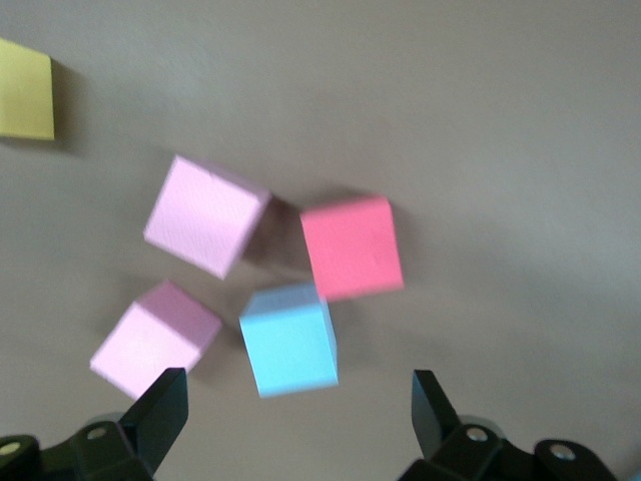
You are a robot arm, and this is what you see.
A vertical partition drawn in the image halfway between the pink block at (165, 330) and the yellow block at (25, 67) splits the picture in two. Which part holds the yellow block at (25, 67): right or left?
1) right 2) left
2) left
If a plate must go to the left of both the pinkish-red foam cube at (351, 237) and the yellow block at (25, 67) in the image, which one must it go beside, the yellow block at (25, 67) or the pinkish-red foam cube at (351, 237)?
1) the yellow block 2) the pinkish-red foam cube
1) the yellow block
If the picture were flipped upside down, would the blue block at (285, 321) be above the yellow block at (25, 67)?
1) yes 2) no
1) yes
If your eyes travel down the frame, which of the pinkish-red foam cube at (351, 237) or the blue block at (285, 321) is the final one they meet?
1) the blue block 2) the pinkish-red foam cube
1) the blue block
